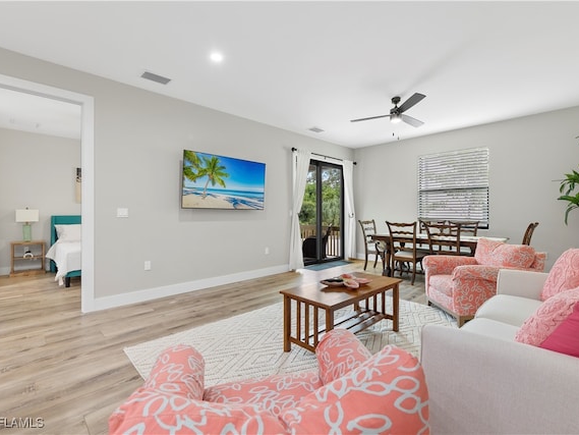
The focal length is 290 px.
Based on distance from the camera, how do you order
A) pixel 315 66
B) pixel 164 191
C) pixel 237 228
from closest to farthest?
pixel 315 66
pixel 164 191
pixel 237 228

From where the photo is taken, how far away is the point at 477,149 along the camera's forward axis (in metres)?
5.00

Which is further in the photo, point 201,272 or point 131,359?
point 201,272

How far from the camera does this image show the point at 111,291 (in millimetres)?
3410

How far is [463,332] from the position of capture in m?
1.10

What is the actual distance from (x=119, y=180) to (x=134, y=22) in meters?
1.73

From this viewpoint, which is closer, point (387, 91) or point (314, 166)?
point (387, 91)

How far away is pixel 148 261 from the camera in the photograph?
3701mm

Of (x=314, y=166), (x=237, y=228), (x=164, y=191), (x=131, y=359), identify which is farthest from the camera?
(x=314, y=166)

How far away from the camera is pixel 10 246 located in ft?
17.2

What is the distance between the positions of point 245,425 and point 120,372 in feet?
6.68

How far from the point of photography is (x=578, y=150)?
161 inches

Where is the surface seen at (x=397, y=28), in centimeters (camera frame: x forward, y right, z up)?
(239, 90, 158)

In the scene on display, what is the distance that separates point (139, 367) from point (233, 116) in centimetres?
358

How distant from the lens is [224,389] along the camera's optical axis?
1059mm

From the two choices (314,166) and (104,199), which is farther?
(314,166)

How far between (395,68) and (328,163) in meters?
3.33

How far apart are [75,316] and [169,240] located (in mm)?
1246

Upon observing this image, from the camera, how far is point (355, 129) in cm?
526

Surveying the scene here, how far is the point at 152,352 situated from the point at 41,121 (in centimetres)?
478

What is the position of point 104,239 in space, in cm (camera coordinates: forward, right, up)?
(337, -210, -25)

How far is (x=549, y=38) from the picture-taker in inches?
97.9

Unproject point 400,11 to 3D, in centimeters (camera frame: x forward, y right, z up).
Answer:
(219, 85, 157)
